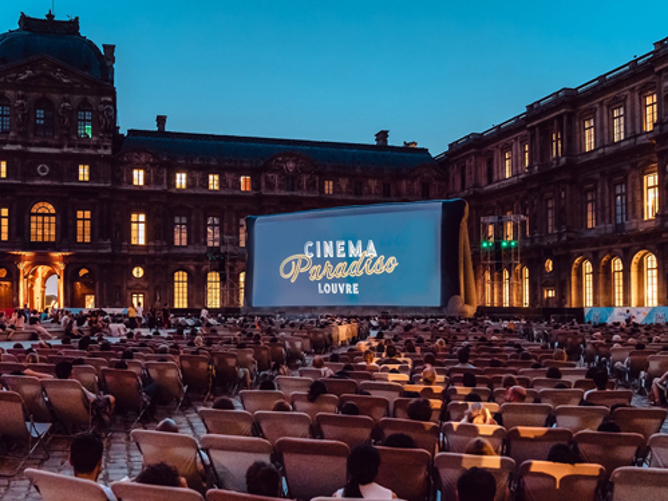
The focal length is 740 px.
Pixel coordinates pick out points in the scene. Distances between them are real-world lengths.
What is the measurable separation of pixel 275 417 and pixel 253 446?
1.35 metres

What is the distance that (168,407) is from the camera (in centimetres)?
1333

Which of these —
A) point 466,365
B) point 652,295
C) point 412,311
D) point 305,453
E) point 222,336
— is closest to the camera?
point 305,453

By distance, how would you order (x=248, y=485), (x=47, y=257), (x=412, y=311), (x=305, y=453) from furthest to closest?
(x=47, y=257) > (x=412, y=311) > (x=305, y=453) > (x=248, y=485)

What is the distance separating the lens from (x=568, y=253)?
4794 cm

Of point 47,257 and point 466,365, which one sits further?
point 47,257

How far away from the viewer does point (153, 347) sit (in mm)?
16393

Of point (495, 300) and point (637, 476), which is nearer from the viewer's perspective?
point (637, 476)

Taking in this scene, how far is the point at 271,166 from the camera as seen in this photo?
6046 centimetres

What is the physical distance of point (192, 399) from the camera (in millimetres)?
14482

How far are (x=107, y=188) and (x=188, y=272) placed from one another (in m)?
9.06

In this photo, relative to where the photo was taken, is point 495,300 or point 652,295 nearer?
point 652,295

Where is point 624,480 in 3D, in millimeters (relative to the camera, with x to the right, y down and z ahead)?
(2039, 1612, 5276)

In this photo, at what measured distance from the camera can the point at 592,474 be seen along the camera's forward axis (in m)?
5.63

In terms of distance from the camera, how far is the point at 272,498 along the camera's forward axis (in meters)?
4.25

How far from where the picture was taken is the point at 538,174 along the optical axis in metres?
50.2

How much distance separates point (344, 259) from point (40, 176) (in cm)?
3214

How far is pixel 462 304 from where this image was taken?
96.0ft

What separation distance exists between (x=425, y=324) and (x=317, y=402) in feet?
81.6

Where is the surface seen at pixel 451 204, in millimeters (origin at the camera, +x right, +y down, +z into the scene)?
(4740, -1861, 30034)

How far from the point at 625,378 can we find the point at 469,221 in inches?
1698

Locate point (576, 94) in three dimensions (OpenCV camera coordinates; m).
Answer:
(15.47, -9.97, 47.82)

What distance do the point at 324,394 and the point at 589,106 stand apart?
140 feet
